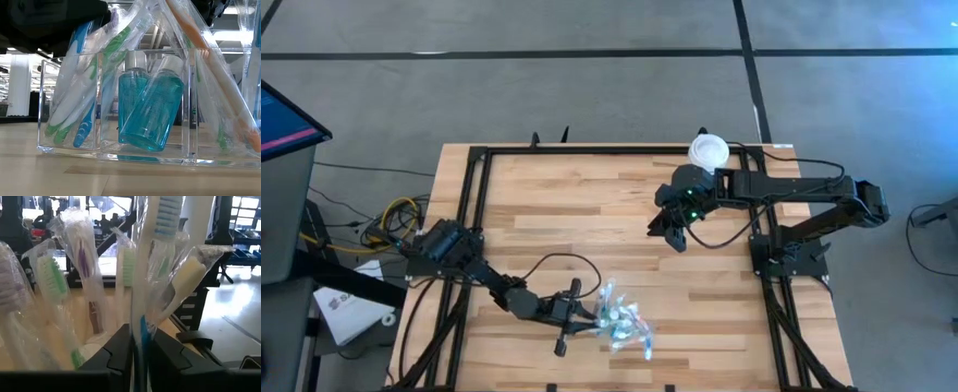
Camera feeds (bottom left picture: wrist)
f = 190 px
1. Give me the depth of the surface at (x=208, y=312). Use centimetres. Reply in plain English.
249.0 centimeters.
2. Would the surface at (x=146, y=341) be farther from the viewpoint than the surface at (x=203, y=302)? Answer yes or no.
No
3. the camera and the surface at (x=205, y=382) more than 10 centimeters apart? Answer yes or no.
No
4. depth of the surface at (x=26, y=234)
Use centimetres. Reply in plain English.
Close to 47.7 centimeters.
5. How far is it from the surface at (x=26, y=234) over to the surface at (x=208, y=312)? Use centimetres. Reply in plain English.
Roughly 241.7 centimeters.
